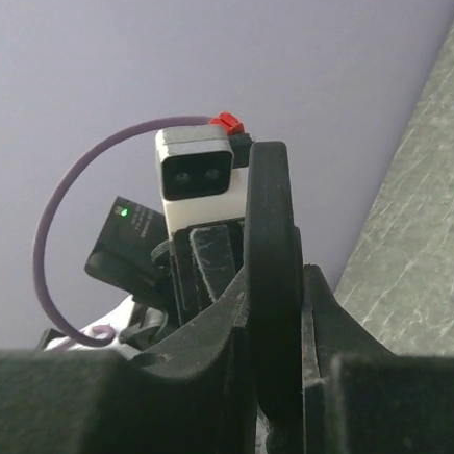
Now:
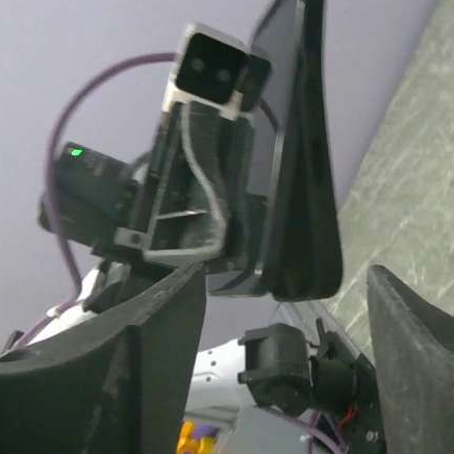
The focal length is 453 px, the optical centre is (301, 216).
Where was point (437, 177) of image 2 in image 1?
[438, 223]
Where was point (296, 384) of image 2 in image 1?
moved
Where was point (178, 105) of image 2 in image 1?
moved
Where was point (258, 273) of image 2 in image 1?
moved
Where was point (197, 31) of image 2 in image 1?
moved
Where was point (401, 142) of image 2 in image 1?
[406, 188]
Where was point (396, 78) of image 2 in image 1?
[401, 126]
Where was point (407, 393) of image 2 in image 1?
on the gripper
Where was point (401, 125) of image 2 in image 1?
[406, 172]
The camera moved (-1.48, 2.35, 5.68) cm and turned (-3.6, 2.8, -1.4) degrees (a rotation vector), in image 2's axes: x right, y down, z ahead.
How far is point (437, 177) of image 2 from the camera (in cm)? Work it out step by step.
In image 1: (438, 223)
Lens distortion: small
Corrected for the turn = (438, 223) rotated by (3.6, -2.8, 1.4) degrees = (414, 198)
Disparity in x = 414 − 437 = -23 px
Pixels from centre = 414 − 301 = 113 px
Depth = (focal length × move right − pixels from centre × move ahead) ÷ disparity = (453 × (-1.48) − 113 × 5.68) ÷ (-23) = (-670.44 − 641.84) ÷ (-23) = -1312.28 ÷ (-23) = 57.1 cm
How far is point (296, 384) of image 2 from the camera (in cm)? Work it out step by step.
In image 1: it moved, so can't triangulate
Estimated depth ≈ 49.3 cm
